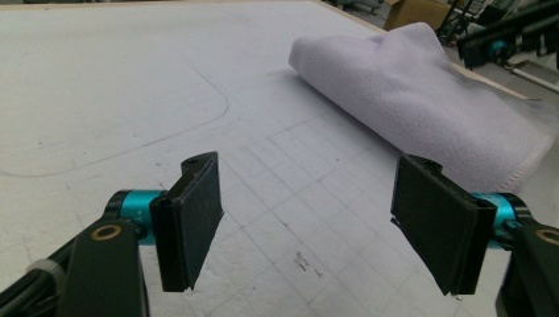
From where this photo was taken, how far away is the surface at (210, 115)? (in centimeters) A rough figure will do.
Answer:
21 cm
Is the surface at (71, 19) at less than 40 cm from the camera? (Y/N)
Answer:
Y
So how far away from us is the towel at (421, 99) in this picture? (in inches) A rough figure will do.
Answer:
8 in
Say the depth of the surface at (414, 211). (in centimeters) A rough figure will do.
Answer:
9 cm
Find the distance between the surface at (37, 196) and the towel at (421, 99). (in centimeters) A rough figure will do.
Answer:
23 cm
